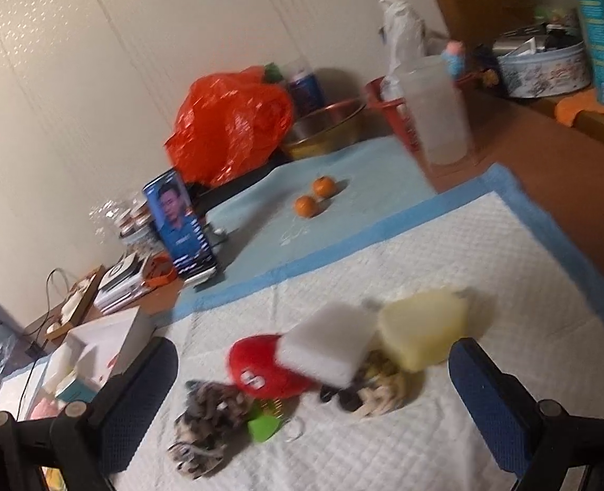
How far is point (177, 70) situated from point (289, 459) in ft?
2.787

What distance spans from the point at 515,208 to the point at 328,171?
340 mm

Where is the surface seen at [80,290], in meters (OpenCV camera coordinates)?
(-0.820, 0.165, 0.990)

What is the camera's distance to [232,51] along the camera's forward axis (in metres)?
0.692

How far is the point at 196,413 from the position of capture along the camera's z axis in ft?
0.721

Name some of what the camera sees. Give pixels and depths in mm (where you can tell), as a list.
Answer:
- spray can (591, 9)
- stand (201, 276): 465 mm
- plastic cup (438, 115): 365 mm
- patterned scrunchie (206, 426): 227 mm
- white sponge (330, 352): 197 mm
- red plush (264, 371): 219 mm

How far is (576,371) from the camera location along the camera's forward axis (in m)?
0.149

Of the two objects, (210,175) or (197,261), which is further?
(210,175)

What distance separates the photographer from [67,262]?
102.7 centimetres

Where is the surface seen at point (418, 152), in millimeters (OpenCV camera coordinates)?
(184, -147, 477)

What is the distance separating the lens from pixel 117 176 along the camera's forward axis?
85.9cm

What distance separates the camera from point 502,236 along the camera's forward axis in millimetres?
272

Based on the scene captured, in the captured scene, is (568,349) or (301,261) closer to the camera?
(568,349)

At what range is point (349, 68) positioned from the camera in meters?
0.726

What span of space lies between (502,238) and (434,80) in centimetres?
20.8

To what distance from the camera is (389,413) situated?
20.6 cm

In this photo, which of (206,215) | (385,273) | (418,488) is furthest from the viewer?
(206,215)

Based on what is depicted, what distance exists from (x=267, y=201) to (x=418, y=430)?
0.481m
